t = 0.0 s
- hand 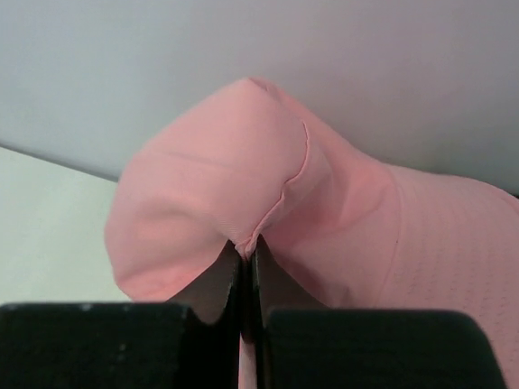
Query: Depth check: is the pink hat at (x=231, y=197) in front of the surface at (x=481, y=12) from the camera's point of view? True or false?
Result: true
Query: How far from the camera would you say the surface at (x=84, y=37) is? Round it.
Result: approx. 13 inches
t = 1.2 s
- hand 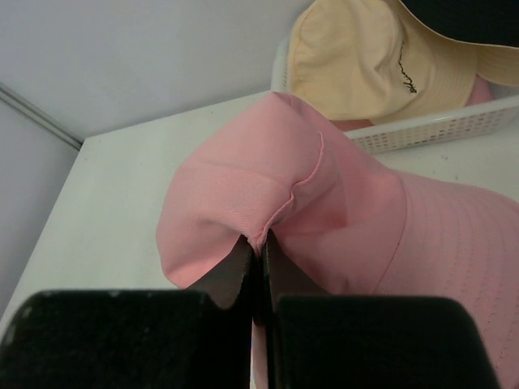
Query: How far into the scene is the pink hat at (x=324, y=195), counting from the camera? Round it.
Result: approx. 7 inches
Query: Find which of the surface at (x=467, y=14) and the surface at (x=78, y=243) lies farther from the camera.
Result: the surface at (x=78, y=243)
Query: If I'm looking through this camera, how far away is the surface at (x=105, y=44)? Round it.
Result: approx. 25 inches
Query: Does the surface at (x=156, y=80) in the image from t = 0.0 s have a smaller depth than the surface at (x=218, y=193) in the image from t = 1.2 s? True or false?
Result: false
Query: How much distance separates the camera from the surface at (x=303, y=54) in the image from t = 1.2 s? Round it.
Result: approx. 17 inches
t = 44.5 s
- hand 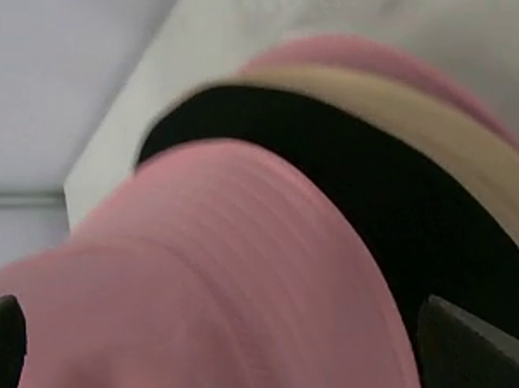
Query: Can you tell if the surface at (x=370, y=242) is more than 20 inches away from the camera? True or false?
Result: false
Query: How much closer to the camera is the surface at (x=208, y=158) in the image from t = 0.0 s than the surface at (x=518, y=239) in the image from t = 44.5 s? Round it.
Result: 4 inches
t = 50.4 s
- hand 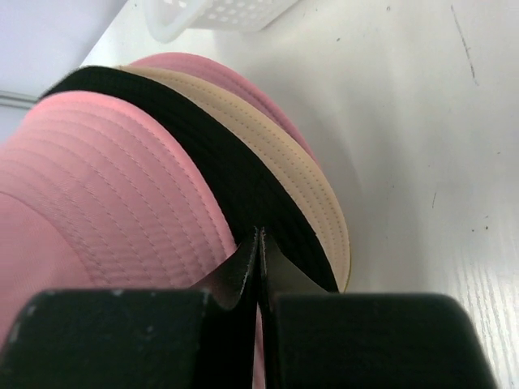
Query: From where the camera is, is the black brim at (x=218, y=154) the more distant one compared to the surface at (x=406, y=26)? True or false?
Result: false
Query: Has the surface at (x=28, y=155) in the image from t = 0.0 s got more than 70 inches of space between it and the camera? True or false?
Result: false
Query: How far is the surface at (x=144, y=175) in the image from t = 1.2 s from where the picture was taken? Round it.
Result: approx. 29 inches
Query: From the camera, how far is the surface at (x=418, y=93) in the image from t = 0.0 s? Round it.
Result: approx. 10 inches
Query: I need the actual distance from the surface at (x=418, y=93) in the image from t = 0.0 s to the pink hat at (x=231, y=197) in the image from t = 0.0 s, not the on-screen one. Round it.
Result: approx. 7 inches
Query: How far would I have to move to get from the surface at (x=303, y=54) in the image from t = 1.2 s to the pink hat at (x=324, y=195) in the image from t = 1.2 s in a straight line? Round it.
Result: approx. 13 inches
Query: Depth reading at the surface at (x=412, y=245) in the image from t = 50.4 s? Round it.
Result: approx. 9 inches
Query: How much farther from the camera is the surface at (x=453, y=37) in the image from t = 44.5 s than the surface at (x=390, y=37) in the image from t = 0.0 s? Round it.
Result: 8 inches
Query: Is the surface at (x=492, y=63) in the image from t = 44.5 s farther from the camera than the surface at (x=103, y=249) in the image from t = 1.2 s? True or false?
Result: false
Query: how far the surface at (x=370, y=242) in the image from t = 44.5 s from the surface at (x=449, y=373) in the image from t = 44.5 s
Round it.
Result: approx. 5 inches
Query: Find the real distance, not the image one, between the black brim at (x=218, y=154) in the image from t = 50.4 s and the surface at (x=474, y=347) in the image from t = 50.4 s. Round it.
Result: approx. 5 inches
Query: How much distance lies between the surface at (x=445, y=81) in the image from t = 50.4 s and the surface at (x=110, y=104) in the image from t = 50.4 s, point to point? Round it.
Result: approx. 8 inches
